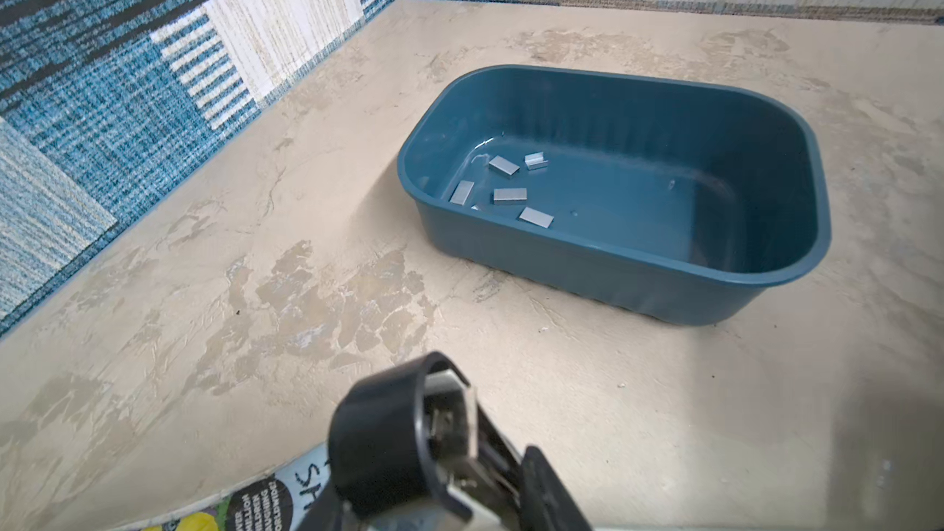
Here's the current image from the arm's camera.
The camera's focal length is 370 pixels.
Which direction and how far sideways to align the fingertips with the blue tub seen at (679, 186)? From here, 194mm to the right.
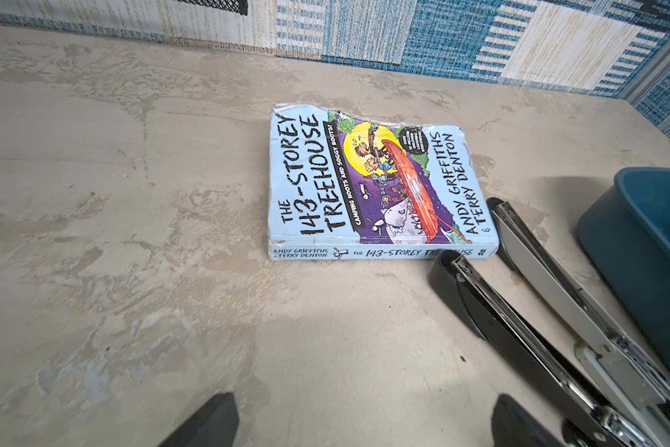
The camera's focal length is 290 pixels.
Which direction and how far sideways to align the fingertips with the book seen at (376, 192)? From here, 15mm to the right.
